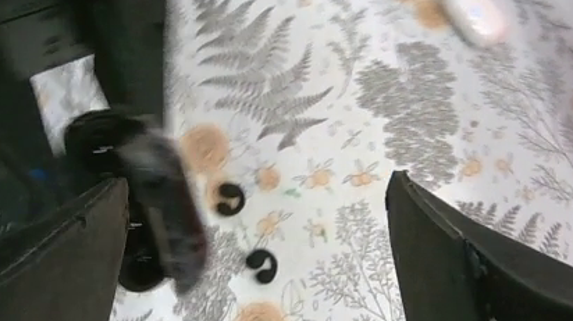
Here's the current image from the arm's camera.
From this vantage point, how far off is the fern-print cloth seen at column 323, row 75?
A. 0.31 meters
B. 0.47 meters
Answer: B.
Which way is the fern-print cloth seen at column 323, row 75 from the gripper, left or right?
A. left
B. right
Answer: B.
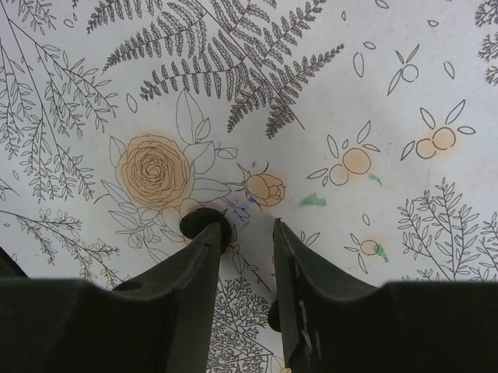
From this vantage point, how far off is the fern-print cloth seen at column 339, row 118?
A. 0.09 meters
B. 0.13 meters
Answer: B.
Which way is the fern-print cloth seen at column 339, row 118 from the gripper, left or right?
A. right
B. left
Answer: A.
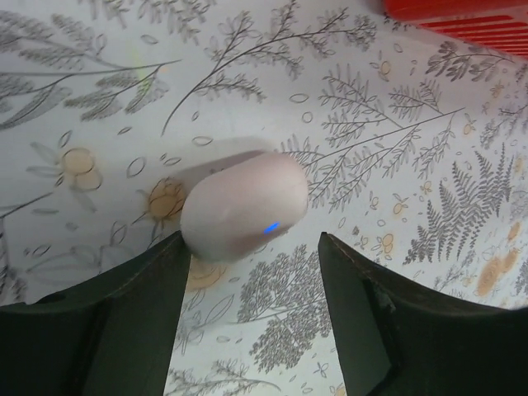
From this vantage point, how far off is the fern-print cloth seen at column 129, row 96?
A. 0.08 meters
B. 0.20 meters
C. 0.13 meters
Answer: C.
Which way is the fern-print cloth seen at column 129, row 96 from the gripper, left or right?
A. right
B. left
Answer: B.
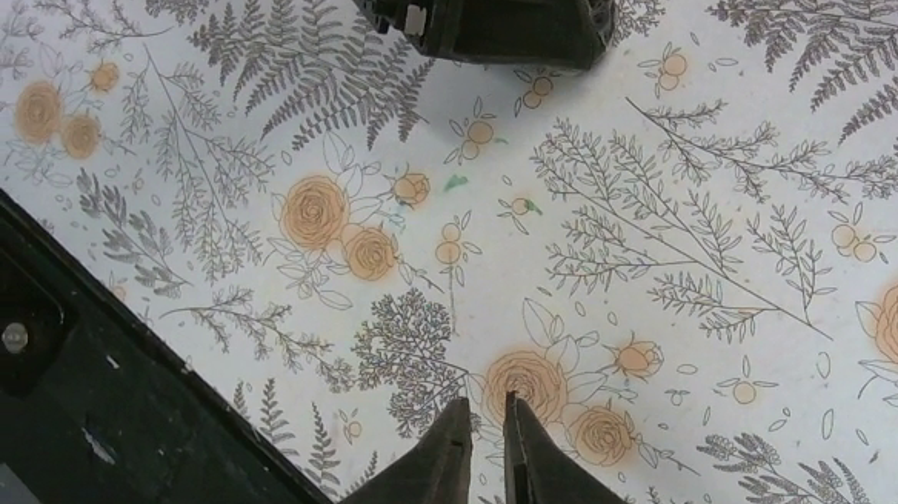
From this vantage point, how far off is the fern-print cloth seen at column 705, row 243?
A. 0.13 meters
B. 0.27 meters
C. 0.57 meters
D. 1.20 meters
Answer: B.
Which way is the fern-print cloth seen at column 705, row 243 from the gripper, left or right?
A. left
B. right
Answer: B.
